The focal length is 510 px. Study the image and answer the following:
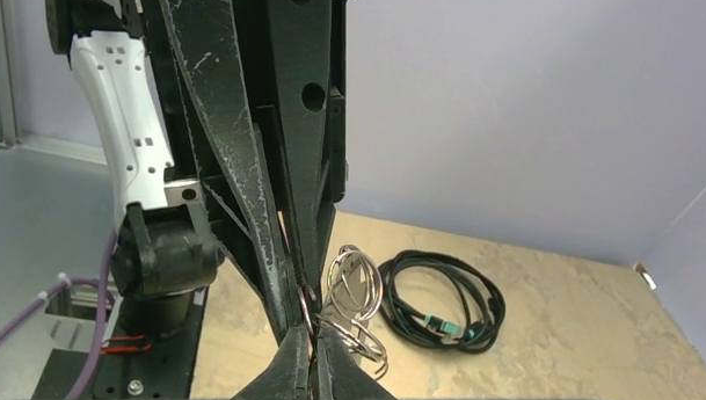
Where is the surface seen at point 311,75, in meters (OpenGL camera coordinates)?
(-0.014, 0.040, -0.164)

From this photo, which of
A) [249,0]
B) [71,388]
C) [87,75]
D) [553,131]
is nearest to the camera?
[249,0]

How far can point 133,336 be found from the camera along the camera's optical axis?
0.469 metres

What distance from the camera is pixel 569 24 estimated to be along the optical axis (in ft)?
2.167

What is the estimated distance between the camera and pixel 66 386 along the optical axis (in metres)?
0.414

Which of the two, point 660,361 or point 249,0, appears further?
point 660,361

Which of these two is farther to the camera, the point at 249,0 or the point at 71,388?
the point at 71,388

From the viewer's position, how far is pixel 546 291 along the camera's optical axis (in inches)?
29.95

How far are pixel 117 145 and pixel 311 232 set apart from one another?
1.098 ft

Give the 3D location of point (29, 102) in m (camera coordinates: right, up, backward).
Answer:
(-0.430, 0.130, -0.648)

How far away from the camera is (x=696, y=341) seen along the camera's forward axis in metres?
0.778

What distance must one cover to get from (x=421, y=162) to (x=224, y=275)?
0.336 metres

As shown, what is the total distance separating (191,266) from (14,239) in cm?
26.5

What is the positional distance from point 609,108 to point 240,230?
69.9 cm

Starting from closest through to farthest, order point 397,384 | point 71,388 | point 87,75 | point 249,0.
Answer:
1. point 249,0
2. point 71,388
3. point 87,75
4. point 397,384

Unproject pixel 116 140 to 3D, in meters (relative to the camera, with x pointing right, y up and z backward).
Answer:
(-0.206, 0.051, -0.429)

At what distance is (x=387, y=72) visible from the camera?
0.670m

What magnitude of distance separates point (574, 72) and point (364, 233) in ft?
1.164

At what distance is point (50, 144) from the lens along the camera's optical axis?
0.670 meters

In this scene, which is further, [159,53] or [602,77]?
[602,77]

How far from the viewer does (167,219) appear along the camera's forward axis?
419 millimetres

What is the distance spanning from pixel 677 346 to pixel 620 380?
0.164m

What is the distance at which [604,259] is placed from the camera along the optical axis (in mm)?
911
